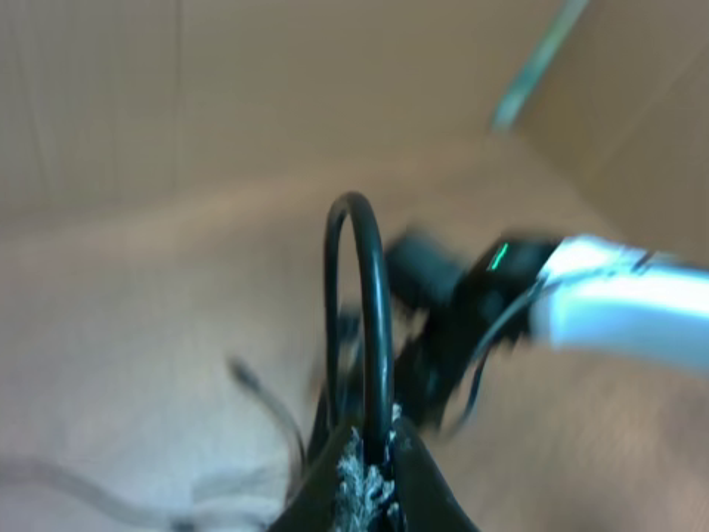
**Question:** From where this photo was taken, how far away is the spot at (408, 161), in cm?
**Answer:** The camera is 83.3 cm from the spot at (408, 161).

**Question:** distance camera the spot at (556, 263)
Report lengths in cm.
**Answer:** Approximately 33.0 cm.

**Question:** How much larger is the depth of the spot at (473, 206) than that of the spot at (213, 300), in cm?
**Answer:** Looks like 24.8 cm.

**Question:** Estimate depth: the spot at (144, 383). Report lengths in cm.
**Answer:** I'd estimate 49.4 cm.

**Question:** The spot at (293, 322) is how far from the camera, in cm?
**Answer:** 58.4 cm from the camera.

**Question:** Estimate, in the real 3D scene, the distance from the spot at (556, 263) to the spot at (144, 383). Report lengths in cm.
**Answer:** About 40.7 cm.

**Question:** What's the distance between the spot at (408, 161) and the spot at (293, 322), in cm?
**Answer:** Just about 39.0 cm.

**Question:** please estimate depth for the spot at (179, 478)
Report lengths in cm.
**Answer:** Somewhere near 45.3 cm.

